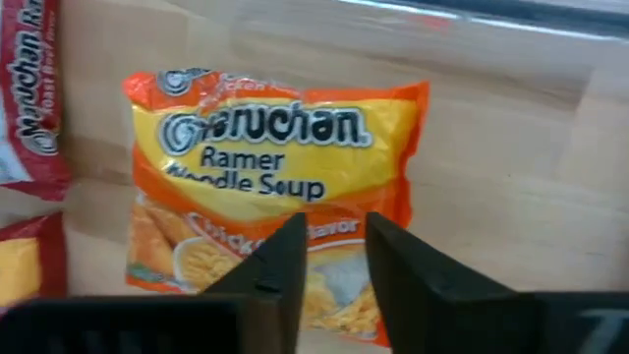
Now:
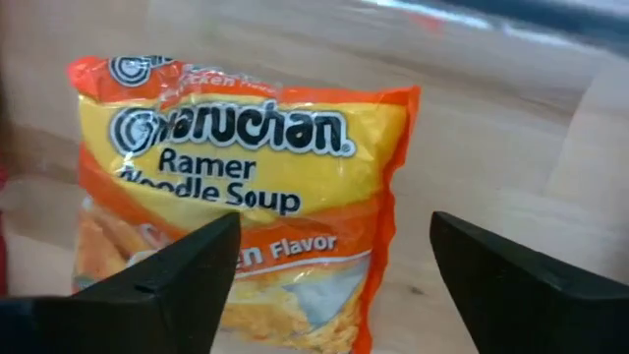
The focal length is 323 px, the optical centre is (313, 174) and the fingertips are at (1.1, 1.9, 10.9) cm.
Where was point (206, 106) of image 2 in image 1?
[241, 108]
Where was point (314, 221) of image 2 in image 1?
[337, 206]
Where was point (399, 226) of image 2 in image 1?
[416, 210]
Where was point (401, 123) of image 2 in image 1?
[412, 116]
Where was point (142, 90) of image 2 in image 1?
[185, 99]
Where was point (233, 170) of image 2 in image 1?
[264, 163]
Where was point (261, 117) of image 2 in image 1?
[288, 116]
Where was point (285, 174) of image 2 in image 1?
[310, 165]
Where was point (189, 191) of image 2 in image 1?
[227, 182]
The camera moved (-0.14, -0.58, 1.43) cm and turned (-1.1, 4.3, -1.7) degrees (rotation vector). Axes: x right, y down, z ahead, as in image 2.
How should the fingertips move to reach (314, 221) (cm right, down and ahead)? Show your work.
In image 1: (337, 206)
Lens distortion: small
Corrected for the turn = (337, 206) rotated by (1.1, -4.3, 1.7) degrees = (312, 200)
Parallax in y = 200 − 221 = -21 px
Pixels from centre = 200 − 174 = 26 px
Depth = (focal length × move down − pixels from centre × move ahead) ÷ parallax = (323 × (-0.58) − 26 × 1.43) ÷ (-21) = (-187.34 − 37.18) ÷ (-21) = -224.52 ÷ (-21) = 10.7 cm
Right of the camera = (x − centre x) × depth ÷ focal length = (314 − 313) × 10.7 ÷ 323 = 0.0 cm
Down from the camera = (y − centre y) × depth ÷ focal length = (221 − 174) × 10.7 ÷ 323 = 1.6 cm
From the fingertips = (right, down, depth) − fingertips = (0.0, 1.6, 10.7) − (1.1, 1.9, 10.9) = (-1.1, -0.3, -0.2) cm
Between the fingers? yes
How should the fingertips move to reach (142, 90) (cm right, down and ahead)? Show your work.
In image 1: (185, 99)
Lens distortion: small
Corrected for the turn = (185, 99) rotated by (1.1, -4.3, 1.7) degrees = (158, 86)
Parallax in x = 158 − 142 = 16 px
Pixels from centre = 158 − 313 = -155 px
Depth = (focal length × move right − pixels from centre × move ahead) ÷ parallax = (323 × (-0.14) − (-155) × 1.43) ÷ 16 = (-45.22 − (-221.65)) ÷ 16 = 176.43 ÷ 16 = 11.0 cm
Right of the camera = (x − centre x) × depth ÷ focal length = (142 − 313) × 11.0 ÷ 323 = -5.8 cm
Down from the camera = (y − centre y) × depth ÷ focal length = (90 − 174) × 11.0 ÷ 323 = -2.9 cm
From the fingertips = (right, down, depth) − fingertips = (-5.8, -2.9, 11.0) − (1.1, 1.9, 10.9) = (-6.9, -4.8, 0.1) cm
Between the fingers? no
